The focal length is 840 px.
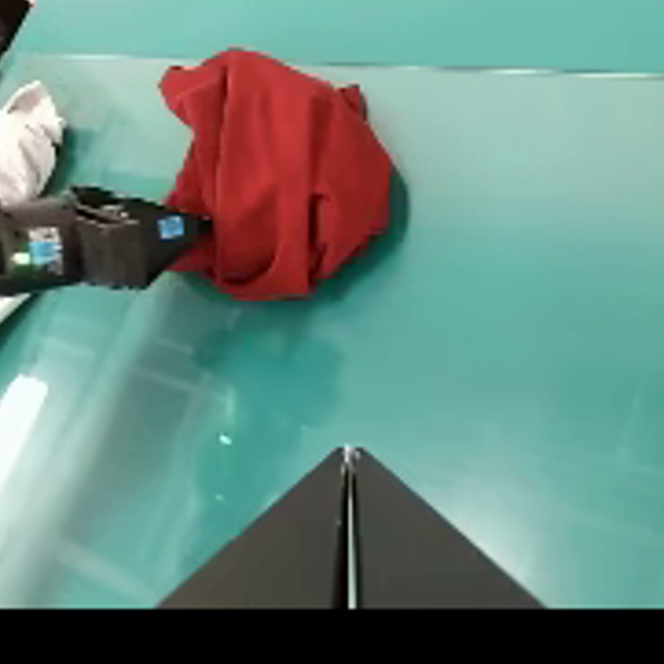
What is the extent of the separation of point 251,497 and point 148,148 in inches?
15.34

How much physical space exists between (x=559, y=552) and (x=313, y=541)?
16.06 inches

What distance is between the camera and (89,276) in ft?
1.808

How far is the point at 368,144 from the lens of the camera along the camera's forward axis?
0.610m

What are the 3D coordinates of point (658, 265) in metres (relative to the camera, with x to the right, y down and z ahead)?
(0.207, -0.042, 0.543)

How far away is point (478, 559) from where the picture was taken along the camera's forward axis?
11.9 centimetres

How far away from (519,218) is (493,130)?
8.4 centimetres

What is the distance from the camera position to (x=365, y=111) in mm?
701

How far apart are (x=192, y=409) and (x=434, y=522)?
544 millimetres

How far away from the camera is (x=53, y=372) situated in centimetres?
74.8

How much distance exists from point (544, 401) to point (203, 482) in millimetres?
256

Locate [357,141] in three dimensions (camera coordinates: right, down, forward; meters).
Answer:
(0.018, -0.135, 0.597)

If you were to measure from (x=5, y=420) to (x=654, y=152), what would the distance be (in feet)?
1.889

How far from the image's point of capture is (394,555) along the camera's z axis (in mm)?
122

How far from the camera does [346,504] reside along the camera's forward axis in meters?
0.140

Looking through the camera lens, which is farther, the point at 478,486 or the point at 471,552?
the point at 478,486

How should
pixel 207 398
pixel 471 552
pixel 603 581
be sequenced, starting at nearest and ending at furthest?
pixel 471 552, pixel 603 581, pixel 207 398

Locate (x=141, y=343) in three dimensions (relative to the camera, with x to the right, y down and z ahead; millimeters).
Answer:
(-163, 9, 716)

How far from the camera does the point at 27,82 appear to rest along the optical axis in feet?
3.156

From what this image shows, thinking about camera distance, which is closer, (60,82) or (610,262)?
(610,262)

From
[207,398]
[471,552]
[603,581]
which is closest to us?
[471,552]

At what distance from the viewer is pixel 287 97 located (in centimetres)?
58.5

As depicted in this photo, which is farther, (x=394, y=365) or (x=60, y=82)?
(x=60, y=82)
